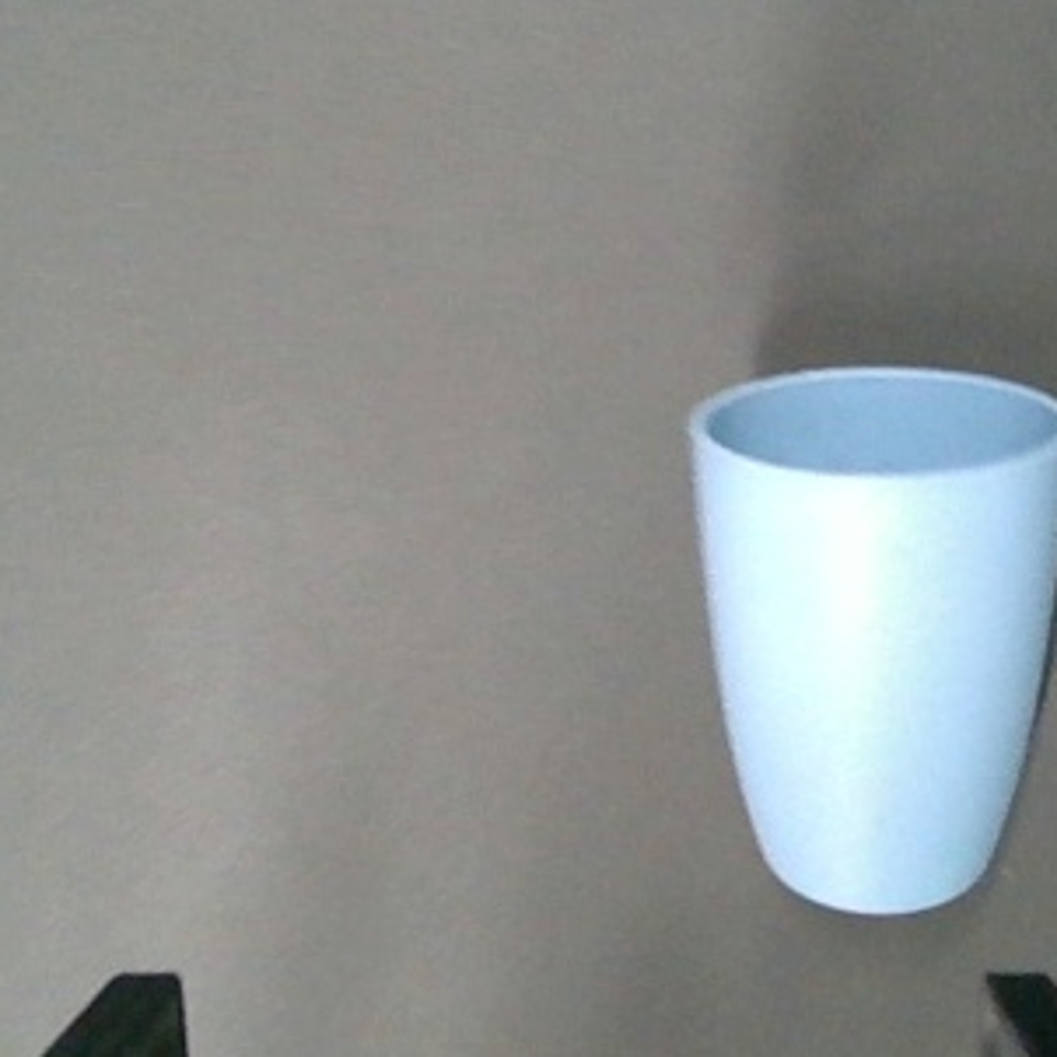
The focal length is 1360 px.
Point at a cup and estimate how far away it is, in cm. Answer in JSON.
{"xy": [883, 505], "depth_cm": 26.2}
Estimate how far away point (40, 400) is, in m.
0.33
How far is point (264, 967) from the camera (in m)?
0.36
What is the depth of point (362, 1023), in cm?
36.7
